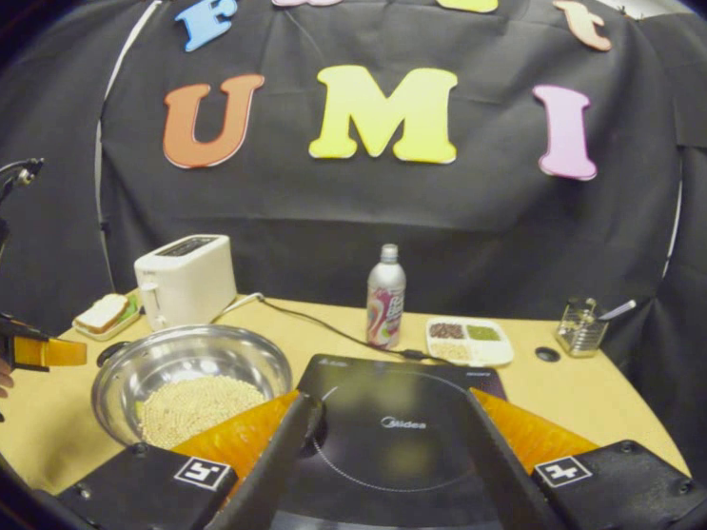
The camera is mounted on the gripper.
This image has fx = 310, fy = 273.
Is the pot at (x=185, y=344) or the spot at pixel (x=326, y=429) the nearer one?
The spot at pixel (x=326, y=429)
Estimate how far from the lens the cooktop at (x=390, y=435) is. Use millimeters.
270 mm
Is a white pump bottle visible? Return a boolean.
False
